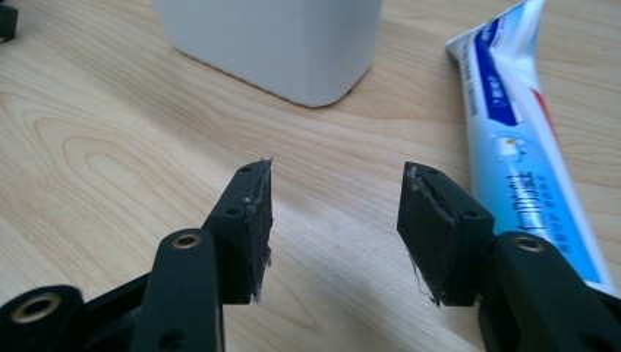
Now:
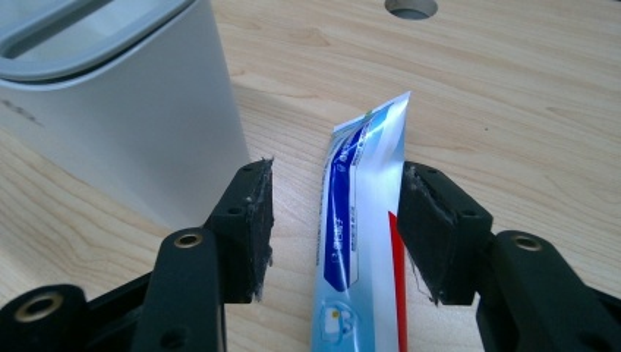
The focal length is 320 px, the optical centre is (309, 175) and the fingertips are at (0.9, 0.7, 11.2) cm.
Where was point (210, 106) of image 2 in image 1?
out of view
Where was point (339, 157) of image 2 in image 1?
[479, 39]
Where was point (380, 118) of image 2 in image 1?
[517, 8]
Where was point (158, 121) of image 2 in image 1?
out of view
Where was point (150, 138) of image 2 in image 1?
out of view
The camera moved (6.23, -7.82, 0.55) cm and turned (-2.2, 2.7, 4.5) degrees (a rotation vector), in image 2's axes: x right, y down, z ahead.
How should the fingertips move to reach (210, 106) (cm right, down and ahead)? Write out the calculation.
Match in image 1: out of view, so can't triangulate
Depth by eye ≈ 14.0 cm
Right of the camera = (x − centre x) × depth / focal length = (210 − 309) × 14.0 / 320 = -4.3 cm
Down from the camera = (y − centre y) × depth / focal length = (106 − 175) × 14.0 / 320 = -3.0 cm
From the fingertips = (right, down, depth) − fingertips = (-4.3, -3.0, 14.0) − (0.9, 0.7, 11.2) = (-5.2, -3.7, 2.8) cm
Between the fingers? no
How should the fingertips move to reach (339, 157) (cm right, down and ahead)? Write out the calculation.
Match in image 1: (479, 39)
Lens distortion: small
Without the rotation = (479, 39) rotated by (2.2, -2.7, -4.5) degrees = (451, 15)
Shift in y = 15 − 157 = -142 px
Pixels from centre = 15 − 175 = -160 px
Depth = (focal length × move down − pixels from centre × move ahead) / shift = (320 × (-7.82) − (-160) × 0.55) / (-142) = (-2502.4 − (-88)) / (-142) = -2414.4 / (-142) = 17.0 cm
Right of the camera = (x − centre x) × depth / focal length = (339 − 309) × 17.0 / 320 = 1.6 cm
Down from the camera = (y − centre y) × depth / focal length = (157 − 175) × 17.0 / 320 = -1.0 cm
From the fingertips = (right, down, depth) − fingertips = (1.6, -1.0, 17.0) − (0.9, 0.7, 11.2) = (0.7, -1.7, 5.8) cm
Between the fingers? no
